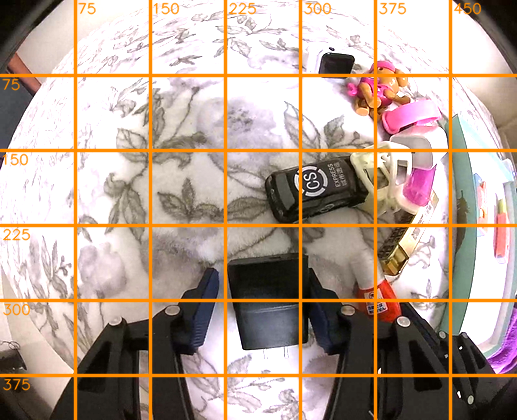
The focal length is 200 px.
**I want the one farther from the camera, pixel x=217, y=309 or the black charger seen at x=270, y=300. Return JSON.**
{"value": "pixel x=217, y=309"}

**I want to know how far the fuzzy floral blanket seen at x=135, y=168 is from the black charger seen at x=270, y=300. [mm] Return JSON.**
{"value_mm": 135}

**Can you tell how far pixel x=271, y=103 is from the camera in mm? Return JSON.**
{"value_mm": 138}

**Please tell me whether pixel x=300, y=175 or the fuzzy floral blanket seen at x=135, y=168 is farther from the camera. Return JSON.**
{"value": "fuzzy floral blanket seen at x=135, y=168"}

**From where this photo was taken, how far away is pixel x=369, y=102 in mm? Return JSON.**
{"value_mm": 119}

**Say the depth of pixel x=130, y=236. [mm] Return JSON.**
{"value_mm": 123}

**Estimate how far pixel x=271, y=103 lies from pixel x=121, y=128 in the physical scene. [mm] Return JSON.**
{"value_mm": 136}

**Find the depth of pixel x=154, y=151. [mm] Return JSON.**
{"value_mm": 132}

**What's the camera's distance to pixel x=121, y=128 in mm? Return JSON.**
{"value_mm": 136}

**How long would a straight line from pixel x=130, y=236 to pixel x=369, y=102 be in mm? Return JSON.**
{"value_mm": 211}

